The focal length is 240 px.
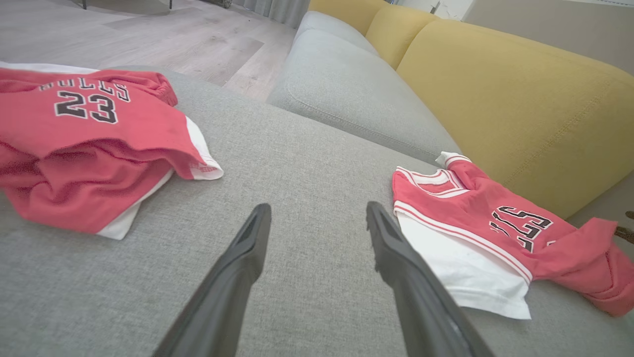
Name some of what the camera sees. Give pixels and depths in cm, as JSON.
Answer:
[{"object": "yellow backrest", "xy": [495, 89], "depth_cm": 70.0}]

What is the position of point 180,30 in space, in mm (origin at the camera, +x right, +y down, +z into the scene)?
(-903, -1047, 1545)

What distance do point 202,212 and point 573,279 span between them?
39.0cm

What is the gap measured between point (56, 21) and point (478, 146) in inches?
74.16

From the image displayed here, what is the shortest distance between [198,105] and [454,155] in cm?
41.3

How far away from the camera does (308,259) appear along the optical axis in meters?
0.182

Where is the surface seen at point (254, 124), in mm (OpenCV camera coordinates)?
(-78, -80, 300)

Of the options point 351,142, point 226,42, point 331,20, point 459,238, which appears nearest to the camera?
point 459,238

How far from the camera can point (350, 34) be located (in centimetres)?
177.5

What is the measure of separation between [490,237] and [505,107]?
0.581 meters

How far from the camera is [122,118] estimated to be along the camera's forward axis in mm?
176

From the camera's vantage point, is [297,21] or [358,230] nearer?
[358,230]

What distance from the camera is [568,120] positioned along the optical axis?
1.663 ft

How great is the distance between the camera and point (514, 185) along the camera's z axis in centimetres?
60.4

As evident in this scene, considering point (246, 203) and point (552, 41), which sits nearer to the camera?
point (246, 203)

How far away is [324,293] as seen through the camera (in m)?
0.168

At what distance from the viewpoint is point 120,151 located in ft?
0.484

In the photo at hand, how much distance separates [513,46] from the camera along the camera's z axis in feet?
2.349
